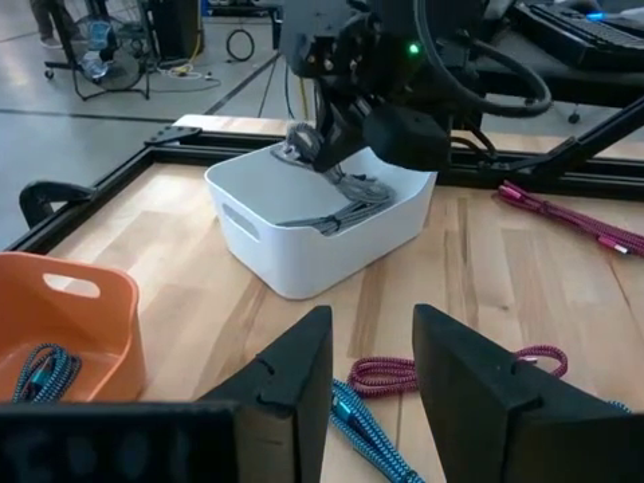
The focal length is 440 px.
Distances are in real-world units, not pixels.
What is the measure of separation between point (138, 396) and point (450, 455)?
0.900 feet

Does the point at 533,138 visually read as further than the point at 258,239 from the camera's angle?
Yes

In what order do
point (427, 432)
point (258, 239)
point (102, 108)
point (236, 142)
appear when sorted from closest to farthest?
point (427, 432) < point (258, 239) < point (236, 142) < point (102, 108)

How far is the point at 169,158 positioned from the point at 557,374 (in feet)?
1.69

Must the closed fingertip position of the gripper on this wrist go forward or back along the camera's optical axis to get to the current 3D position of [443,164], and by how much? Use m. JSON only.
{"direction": "forward", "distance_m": 0.200}

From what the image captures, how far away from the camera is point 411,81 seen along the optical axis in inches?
11.84

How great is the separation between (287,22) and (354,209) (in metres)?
0.19

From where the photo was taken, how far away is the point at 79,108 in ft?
10.40

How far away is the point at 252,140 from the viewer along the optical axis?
2.001 ft

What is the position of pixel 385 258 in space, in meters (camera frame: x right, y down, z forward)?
(0.061, 0.016, 0.414)

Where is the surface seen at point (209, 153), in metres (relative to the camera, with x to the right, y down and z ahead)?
(-0.147, -0.115, 0.574)

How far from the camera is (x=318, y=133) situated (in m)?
0.38

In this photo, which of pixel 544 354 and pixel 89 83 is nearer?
pixel 544 354

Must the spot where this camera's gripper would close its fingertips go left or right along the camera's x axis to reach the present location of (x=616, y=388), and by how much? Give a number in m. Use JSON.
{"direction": "right", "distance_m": 0.190}

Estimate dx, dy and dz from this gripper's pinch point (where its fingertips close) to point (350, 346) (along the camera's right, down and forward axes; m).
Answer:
(0.009, 0.060, 0.221)

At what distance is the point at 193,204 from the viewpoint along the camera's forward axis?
19.94 inches

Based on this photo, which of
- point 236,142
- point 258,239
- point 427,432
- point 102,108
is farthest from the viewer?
point 102,108

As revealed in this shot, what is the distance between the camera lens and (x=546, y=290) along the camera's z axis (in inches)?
14.62

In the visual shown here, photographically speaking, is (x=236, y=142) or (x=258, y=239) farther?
(x=236, y=142)

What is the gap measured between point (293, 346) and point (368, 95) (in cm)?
28.1

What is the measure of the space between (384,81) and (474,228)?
207mm

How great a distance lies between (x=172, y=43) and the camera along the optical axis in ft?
11.82

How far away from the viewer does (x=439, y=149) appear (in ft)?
0.98

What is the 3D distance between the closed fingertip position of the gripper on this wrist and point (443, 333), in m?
0.03

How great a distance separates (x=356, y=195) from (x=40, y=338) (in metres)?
0.29

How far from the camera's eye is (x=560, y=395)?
0.06 m

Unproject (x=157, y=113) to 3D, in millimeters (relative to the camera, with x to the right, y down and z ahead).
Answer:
(-1150, -898, 3065)
